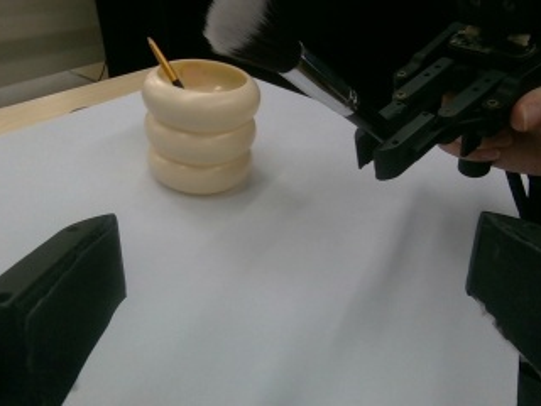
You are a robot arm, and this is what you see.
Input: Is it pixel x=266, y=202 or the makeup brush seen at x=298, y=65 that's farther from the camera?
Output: Pixel x=266, y=202
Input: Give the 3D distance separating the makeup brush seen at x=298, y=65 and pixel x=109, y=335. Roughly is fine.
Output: 0.19 meters
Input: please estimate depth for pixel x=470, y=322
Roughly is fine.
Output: 0.27 meters
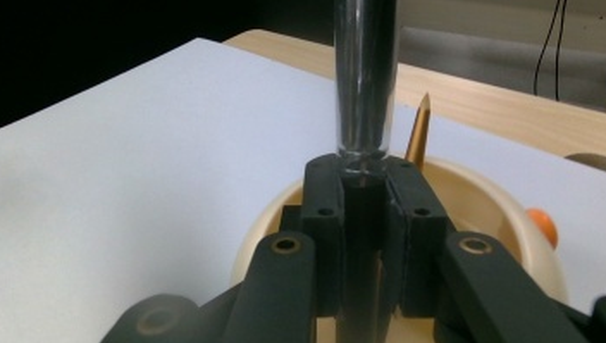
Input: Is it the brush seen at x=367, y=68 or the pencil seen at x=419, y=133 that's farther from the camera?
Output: The pencil
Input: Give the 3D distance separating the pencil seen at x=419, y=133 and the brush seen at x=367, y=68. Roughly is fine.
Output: 0.06 meters
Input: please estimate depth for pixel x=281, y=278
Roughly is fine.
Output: 0.06 meters
